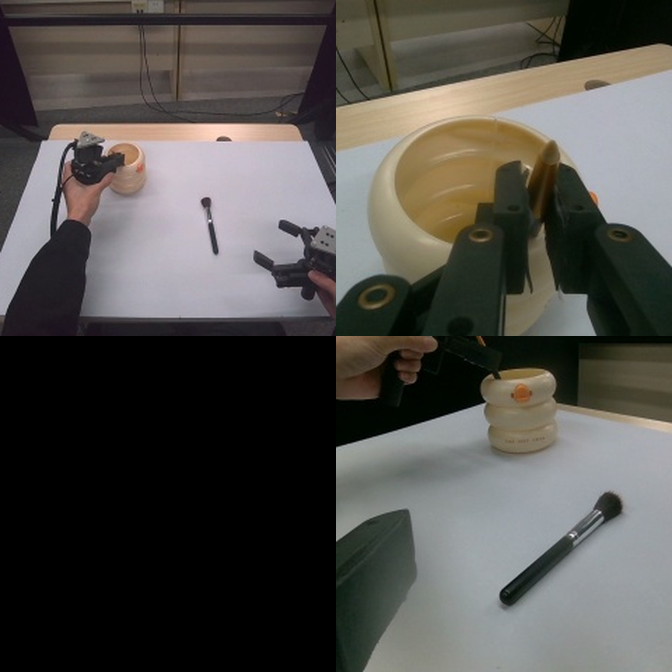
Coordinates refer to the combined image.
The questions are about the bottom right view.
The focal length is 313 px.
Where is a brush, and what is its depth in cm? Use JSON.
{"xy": [559, 549], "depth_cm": 24.3}
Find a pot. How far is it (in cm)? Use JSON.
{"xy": [520, 407], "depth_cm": 39.7}
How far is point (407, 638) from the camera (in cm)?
19.7
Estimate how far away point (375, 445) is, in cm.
51.9
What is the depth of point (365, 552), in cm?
6.8
